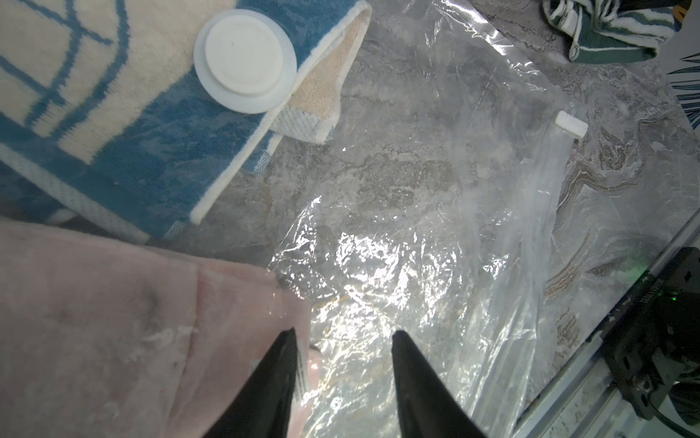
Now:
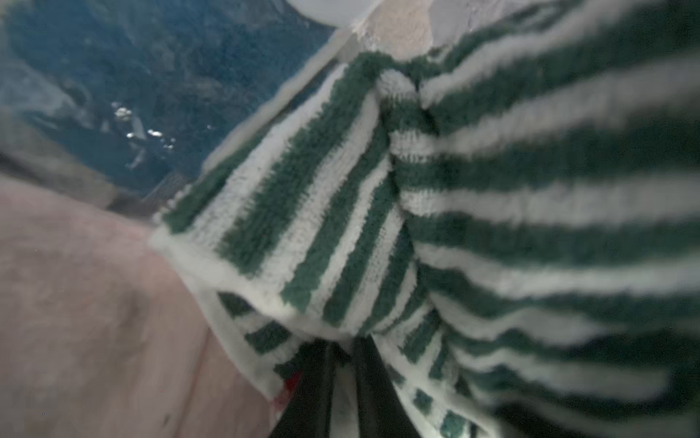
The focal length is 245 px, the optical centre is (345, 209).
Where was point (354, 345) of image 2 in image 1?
moved
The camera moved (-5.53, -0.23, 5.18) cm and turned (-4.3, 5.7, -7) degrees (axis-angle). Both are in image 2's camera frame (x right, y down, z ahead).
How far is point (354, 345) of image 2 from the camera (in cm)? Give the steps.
Same point in image 1: it moved, so can't triangulate
Depth ≈ 8.5 cm
